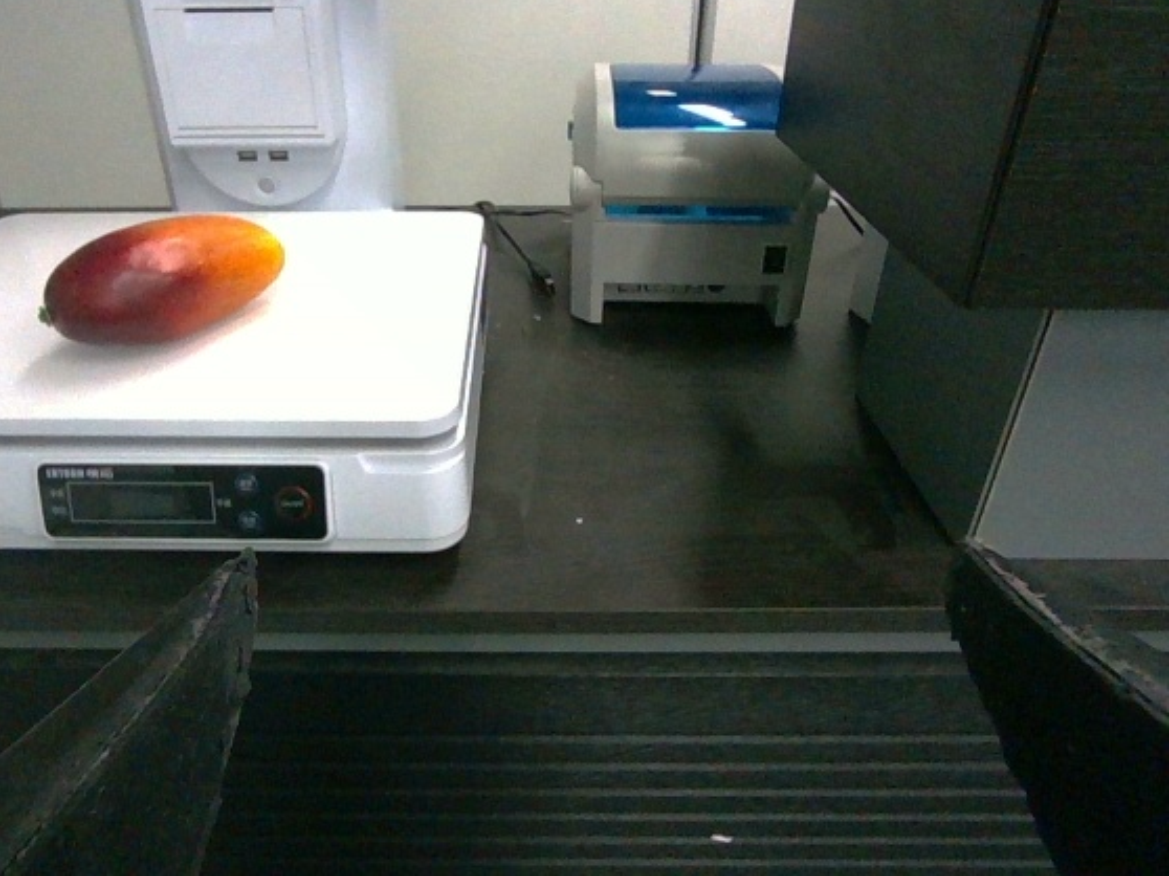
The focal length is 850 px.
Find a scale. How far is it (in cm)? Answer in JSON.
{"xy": [68, 424], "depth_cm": 36.5}
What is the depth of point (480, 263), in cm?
53.7
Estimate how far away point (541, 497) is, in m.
0.463
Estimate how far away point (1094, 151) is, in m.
0.268
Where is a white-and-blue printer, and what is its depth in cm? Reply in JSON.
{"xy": [696, 210], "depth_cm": 60.1}
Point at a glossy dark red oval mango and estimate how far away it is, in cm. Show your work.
Location: (156, 279)
Edges: (44, 301), (283, 258)
Apparent size = √((283 - 44)² + (301 - 258)²) = 243 px
Real size ≈ 11.5 cm
Distance = focal length · real size / apparent size = 850 · 11.5 / 243 = 40.2 cm
